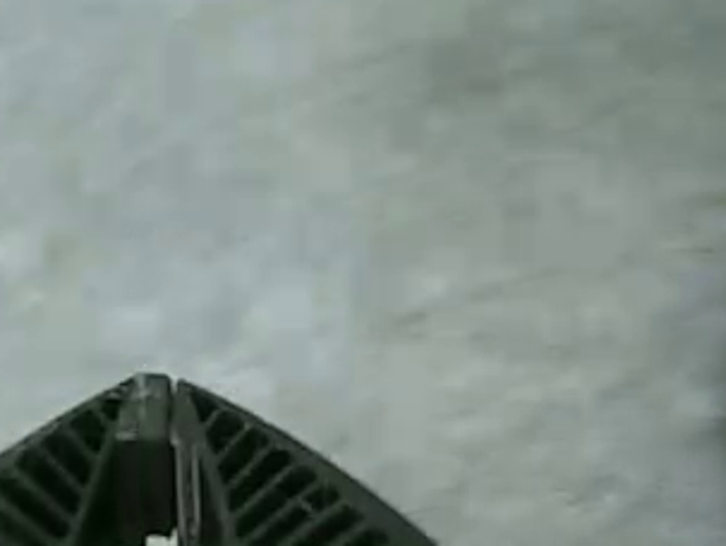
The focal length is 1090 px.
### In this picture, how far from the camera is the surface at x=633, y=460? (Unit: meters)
In camera coordinates, the surface at x=633, y=460 has a depth of 0.21 meters.

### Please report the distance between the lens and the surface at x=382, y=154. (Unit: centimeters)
Measured from the camera, the surface at x=382, y=154 is 18 centimeters away.

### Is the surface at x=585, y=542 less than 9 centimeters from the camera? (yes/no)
No

